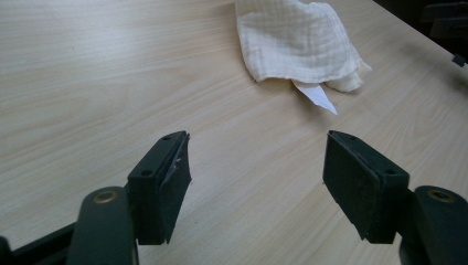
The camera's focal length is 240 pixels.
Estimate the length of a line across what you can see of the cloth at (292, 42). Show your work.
Real size: about 12.9 cm
Edges: (240, 36), (354, 49)
Size in the image = sqrt((354 - 240)^2 + (49 - 36)^2) = 115 px
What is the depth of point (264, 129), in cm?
20.1
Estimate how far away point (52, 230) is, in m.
0.120
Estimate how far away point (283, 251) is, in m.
0.148
